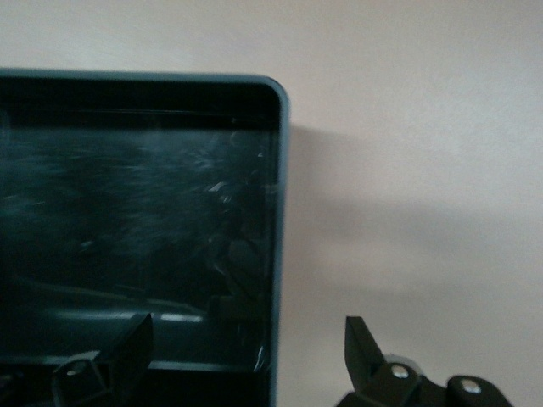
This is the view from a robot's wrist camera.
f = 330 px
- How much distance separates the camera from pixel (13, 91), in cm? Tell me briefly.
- Pixel (13, 91) sits 21.4 cm from the camera.
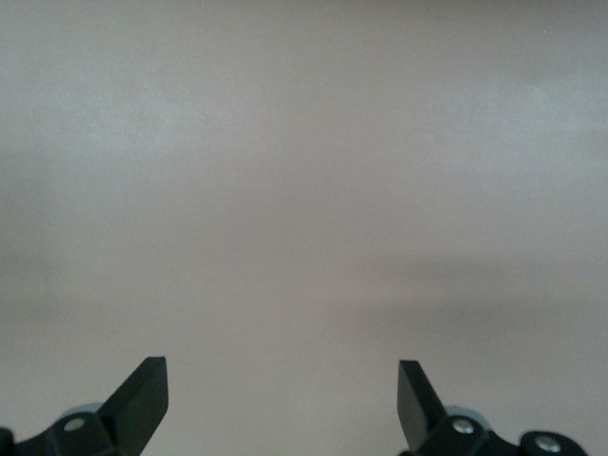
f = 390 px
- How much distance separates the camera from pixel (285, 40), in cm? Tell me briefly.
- Pixel (285, 40) sits 55.0 cm from the camera.
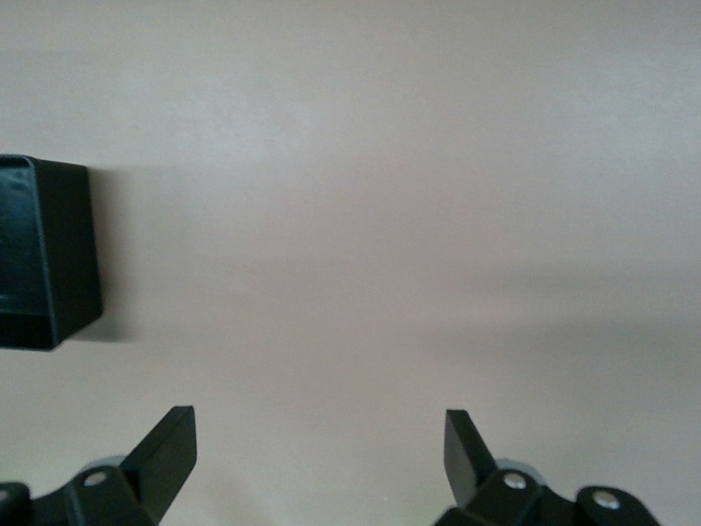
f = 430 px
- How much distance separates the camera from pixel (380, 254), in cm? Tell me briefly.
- Pixel (380, 254) sits 57.1 cm from the camera.
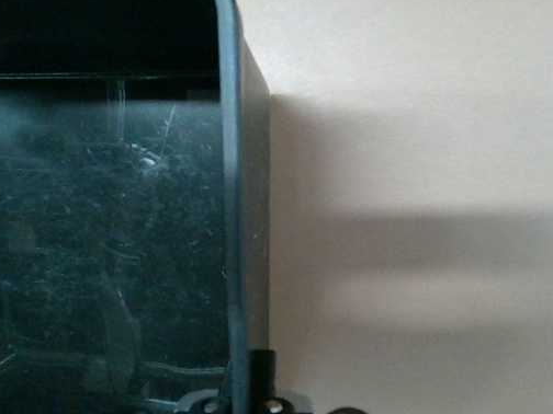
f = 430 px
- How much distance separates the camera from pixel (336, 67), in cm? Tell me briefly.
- Pixel (336, 67) sits 22.2 cm from the camera.
